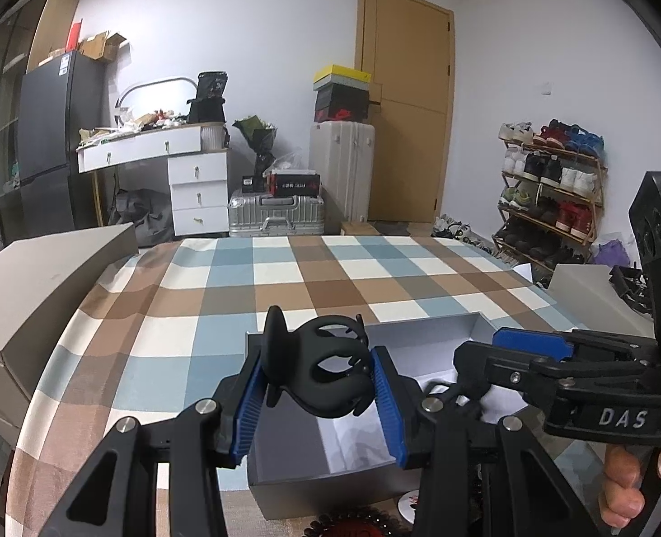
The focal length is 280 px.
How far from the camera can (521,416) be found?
4.61 inches

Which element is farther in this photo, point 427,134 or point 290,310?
point 427,134

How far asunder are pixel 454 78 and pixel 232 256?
2.522 metres

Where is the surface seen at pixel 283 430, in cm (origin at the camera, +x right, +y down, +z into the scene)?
(-3.1, 10.8, 16.2)

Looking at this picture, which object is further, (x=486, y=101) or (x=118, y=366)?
(x=486, y=101)

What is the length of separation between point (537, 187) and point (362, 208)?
3.525ft

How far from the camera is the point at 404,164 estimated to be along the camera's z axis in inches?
82.79

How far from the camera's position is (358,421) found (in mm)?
175

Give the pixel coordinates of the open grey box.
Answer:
[287,487]

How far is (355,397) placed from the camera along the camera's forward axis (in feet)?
0.299

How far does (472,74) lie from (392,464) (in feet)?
8.376

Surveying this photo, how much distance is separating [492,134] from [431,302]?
197.9 cm

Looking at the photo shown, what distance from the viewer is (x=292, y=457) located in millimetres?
143

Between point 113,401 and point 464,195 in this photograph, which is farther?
point 464,195

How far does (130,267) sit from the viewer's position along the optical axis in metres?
0.340

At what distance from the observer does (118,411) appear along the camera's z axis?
0.143 meters

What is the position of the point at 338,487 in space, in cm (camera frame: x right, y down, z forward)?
(0.4, 9.2, 9.1)

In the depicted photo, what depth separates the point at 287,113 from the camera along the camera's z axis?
168.5 cm

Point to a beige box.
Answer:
(25,292)
